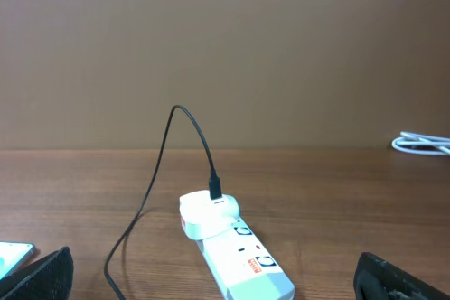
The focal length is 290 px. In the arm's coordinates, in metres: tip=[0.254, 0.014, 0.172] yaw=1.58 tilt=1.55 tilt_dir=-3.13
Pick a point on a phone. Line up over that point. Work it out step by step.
Phone: pixel (3, 257)
Spot straight below the gripper: below the picture
Gap right in the picture ≈ -0.264 m
Gap up in the picture ≈ 0.194 m
Picture right, in the arm's axes = (cos(yaw), sin(yaw)) = (cos(1.58), sin(1.58)) = (-0.009, 1.000)
Picture up, in the arm's axes = (-sin(yaw), cos(yaw)) = (-1.000, -0.009)
Move = gap right · picture right + gap up · picture up = -0.264 · (-0.009, 1.000) + 0.194 · (-1.000, -0.009) = (-0.192, -0.266) m
New position = tip + move = (0.254, 0.014) + (-0.192, -0.266) = (0.062, -0.252) m
Length of the move = √((-0.192)² + (-0.266)²) = 0.328 m
Lined up to begin with (within 0.02 m)? 0.328 ≥ 0.02, so no
